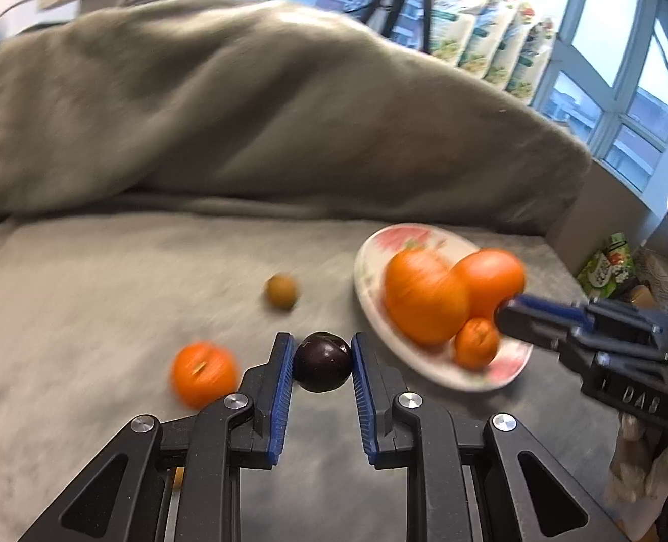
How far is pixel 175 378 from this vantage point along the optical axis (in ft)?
0.49

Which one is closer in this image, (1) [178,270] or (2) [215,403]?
(2) [215,403]

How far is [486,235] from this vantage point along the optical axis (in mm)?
408

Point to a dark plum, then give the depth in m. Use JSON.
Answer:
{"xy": [321, 361], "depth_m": 0.107}

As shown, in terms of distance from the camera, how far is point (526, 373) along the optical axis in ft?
0.80

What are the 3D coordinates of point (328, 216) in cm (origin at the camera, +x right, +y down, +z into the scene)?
(-0.6, -5.9, 33.3)

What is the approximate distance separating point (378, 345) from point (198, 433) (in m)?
0.18

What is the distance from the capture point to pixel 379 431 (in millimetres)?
72

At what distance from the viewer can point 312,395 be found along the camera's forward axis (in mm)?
189

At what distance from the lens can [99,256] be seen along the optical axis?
209 millimetres

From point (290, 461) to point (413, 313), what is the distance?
0.402ft

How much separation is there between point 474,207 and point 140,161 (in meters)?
0.39

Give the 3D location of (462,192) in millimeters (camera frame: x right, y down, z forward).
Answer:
(162, -98, 360)

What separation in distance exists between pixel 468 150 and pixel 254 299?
0.28m

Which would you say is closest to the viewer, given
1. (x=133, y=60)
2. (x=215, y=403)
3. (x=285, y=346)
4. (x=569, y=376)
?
(x=215, y=403)

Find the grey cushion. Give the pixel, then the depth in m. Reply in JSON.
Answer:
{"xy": [77, 289], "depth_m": 0.181}

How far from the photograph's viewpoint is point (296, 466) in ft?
0.50

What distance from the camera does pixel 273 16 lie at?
0.19 meters

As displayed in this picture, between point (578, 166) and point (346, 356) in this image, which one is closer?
point (346, 356)
